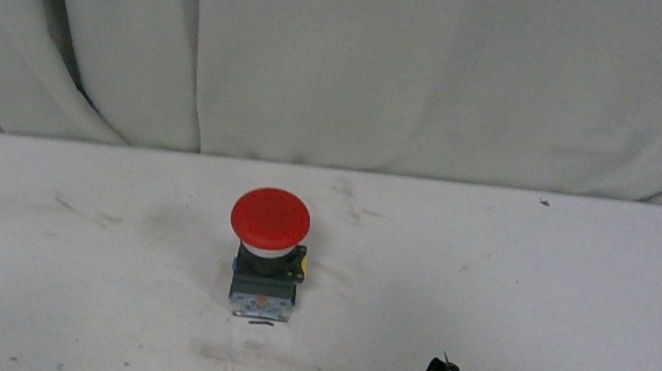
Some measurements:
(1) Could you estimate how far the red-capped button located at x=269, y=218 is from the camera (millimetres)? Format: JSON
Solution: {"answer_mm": 261}
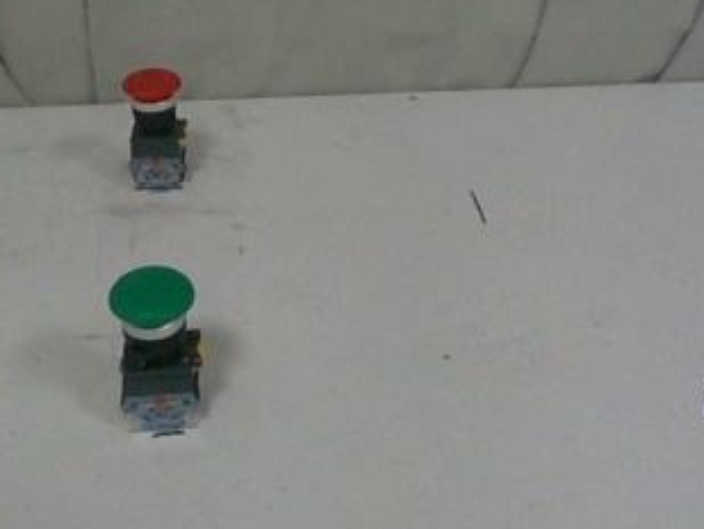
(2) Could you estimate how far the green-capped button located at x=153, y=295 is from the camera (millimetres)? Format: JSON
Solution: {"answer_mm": 397}
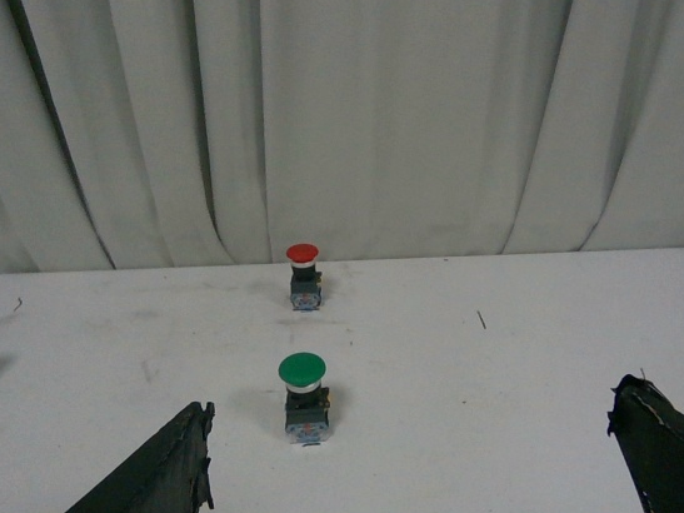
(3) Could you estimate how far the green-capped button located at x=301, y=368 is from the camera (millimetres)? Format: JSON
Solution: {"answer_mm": 397}
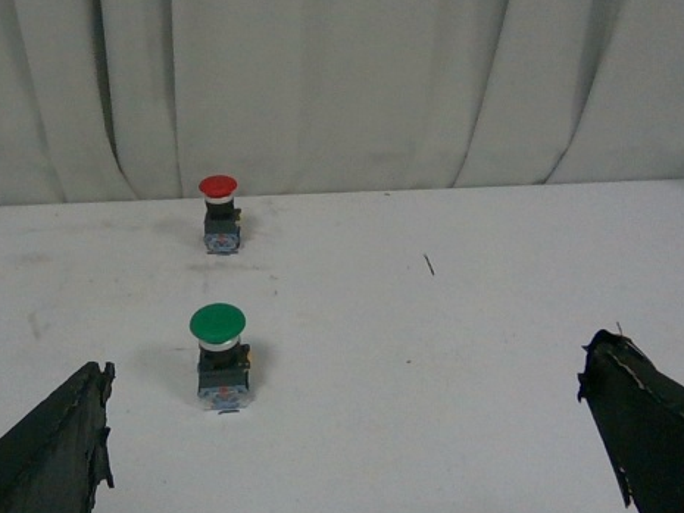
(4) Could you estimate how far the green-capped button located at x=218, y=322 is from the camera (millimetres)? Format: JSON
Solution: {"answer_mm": 396}
